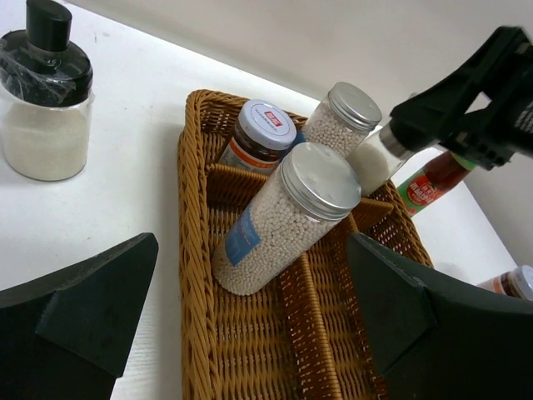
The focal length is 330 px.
The axial distance from the jaws to the white-lidded brown jar at [265, 131] is 16.9 cm.
To reach the silver-lidded jar at [311, 192], the hand has to go right.
I need to move sideways to line up with the white-lidded brown jar at [265, 131], and the move is 0.9 cm to the right.
Measured along the approach axis, the fingertips are short of the silver-lidded jar at [311, 192] by 5.1 cm.
